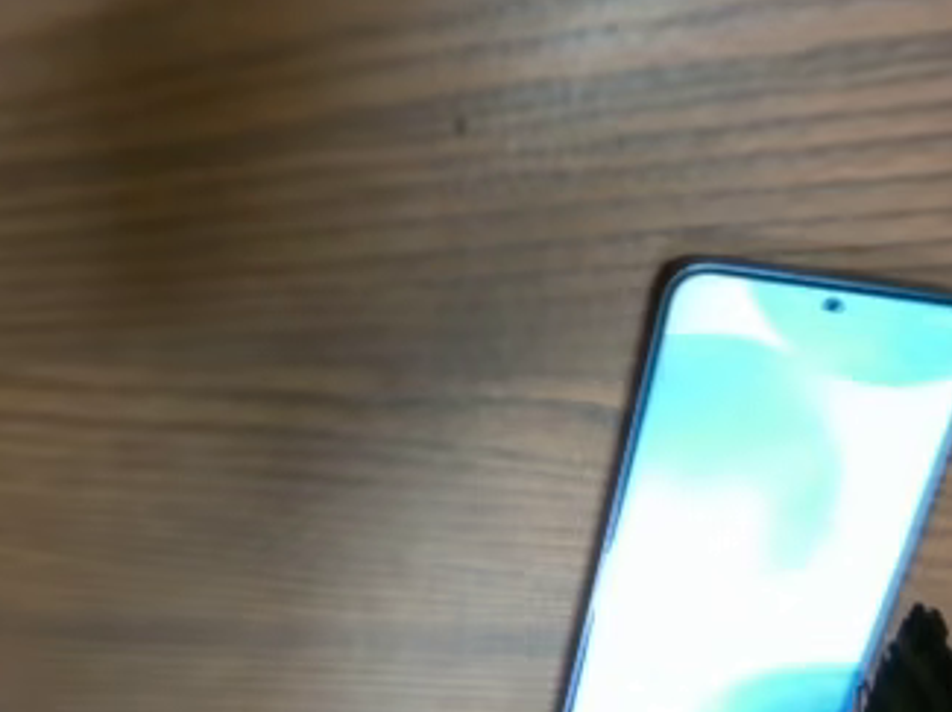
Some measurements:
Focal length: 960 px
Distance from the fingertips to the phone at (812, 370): 15.2 cm.
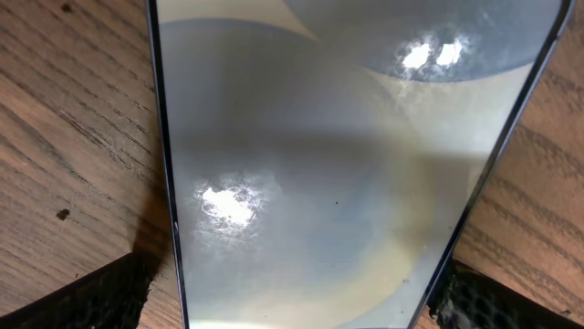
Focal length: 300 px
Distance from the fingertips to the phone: 5.6 cm.
